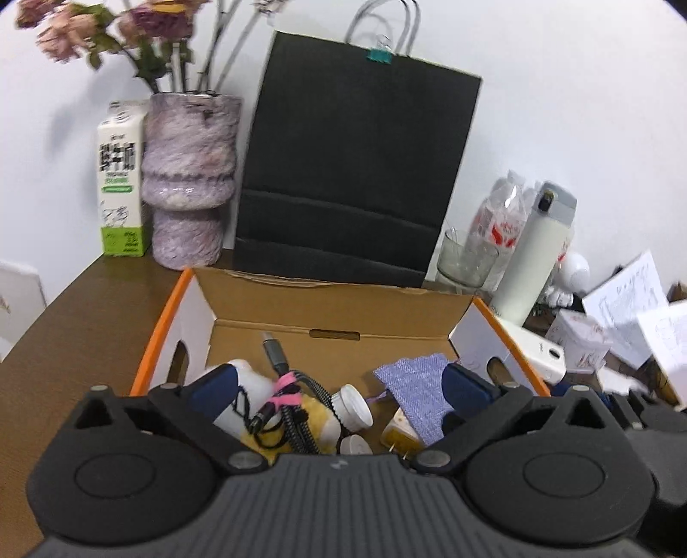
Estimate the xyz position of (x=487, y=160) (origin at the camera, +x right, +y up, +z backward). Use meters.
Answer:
(0.242, 0.208, -0.458)

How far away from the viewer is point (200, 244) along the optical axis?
16.19 inches

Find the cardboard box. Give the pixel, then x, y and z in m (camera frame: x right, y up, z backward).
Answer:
(344, 307), at (0.004, -0.022, -0.352)

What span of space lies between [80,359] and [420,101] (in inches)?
18.47

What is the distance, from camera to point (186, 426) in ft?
0.227

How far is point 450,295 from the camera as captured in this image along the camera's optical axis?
0.366 m

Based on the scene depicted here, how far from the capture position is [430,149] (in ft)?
1.131

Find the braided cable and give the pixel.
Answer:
(286, 399)

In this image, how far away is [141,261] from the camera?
1.365 ft

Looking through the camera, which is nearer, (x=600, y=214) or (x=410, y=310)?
(x=410, y=310)

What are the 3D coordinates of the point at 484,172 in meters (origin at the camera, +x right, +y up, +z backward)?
(0.238, 0.190, -0.470)

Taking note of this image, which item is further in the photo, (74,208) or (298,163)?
(74,208)

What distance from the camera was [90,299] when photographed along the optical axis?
319mm

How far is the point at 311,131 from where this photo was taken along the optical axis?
0.342 metres

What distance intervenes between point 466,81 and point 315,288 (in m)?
0.297

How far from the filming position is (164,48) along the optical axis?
24.2 centimetres

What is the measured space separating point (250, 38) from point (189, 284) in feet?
1.198

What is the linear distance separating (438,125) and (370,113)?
0.081 metres

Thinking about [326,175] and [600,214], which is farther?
[600,214]
